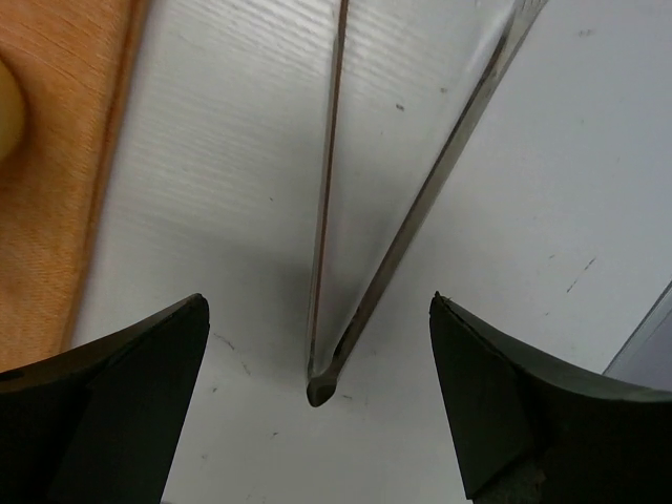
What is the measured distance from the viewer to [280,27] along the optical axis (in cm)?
18.4

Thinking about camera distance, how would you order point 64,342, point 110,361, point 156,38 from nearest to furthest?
1. point 110,361
2. point 156,38
3. point 64,342

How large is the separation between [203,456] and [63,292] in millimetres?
142

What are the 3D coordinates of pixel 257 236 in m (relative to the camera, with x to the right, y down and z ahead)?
(-0.042, -0.011, 0.220)

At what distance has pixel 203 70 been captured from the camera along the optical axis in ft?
0.618

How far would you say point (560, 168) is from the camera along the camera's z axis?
21.4cm

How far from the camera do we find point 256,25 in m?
0.183

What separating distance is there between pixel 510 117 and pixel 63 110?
0.682 feet

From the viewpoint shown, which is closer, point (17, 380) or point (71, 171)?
point (17, 380)

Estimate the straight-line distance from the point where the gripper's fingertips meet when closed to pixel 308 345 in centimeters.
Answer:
10.4

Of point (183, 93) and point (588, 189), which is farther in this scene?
point (588, 189)

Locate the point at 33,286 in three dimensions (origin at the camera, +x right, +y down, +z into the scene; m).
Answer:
(-0.160, 0.015, 0.214)

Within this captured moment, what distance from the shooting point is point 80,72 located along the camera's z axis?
0.171 meters

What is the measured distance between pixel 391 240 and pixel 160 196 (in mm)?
123

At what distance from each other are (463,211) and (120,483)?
0.190m

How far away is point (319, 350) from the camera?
0.248 metres

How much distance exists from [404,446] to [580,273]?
15.9cm

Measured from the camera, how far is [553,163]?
8.37 inches

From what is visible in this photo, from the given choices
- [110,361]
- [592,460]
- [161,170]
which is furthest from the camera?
[161,170]

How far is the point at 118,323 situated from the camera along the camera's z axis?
234 mm

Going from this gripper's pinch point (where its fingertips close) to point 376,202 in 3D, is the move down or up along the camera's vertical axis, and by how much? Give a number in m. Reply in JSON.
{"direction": "up", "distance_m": 0.046}

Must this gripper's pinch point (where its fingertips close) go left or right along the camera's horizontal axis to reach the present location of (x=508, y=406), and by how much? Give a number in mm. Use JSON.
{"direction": "right", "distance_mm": 41}

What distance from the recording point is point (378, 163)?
20.8cm

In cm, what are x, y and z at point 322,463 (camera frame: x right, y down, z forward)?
(-0.9, 14.2, 28.3)

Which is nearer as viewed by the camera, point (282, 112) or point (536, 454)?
point (536, 454)

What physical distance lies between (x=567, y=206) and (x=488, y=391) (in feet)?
0.550

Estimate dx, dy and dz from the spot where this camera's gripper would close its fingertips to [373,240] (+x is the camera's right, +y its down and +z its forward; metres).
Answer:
(0.026, -0.026, 0.074)
